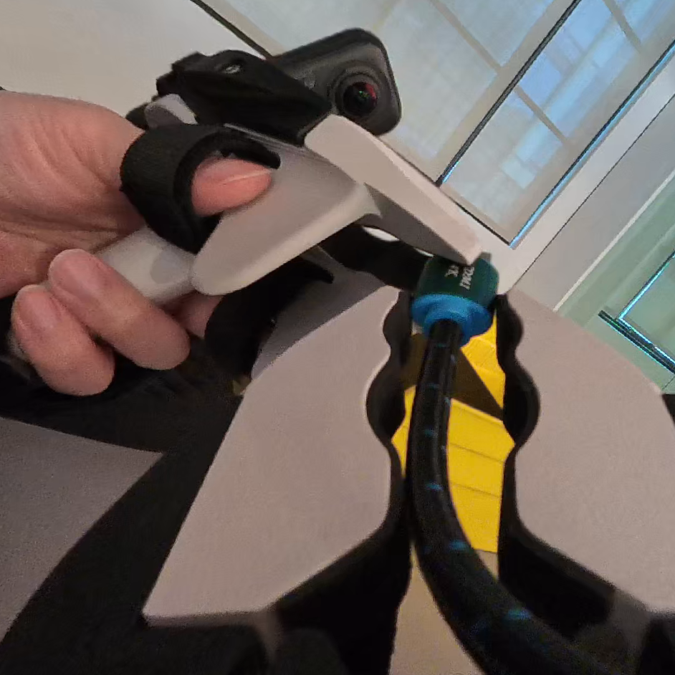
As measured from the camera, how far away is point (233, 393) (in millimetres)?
336

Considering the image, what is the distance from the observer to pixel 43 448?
0.874 ft

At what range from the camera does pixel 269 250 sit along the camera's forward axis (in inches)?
5.79

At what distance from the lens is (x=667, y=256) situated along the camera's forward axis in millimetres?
4094

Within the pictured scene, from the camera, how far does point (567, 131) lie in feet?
10.703

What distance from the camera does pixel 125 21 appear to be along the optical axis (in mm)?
2446

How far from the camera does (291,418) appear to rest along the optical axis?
94 mm

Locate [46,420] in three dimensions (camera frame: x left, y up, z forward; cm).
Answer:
(11.4, -3.4, 27.3)

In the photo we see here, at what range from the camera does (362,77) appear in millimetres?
247

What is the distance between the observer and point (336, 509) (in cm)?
7.7
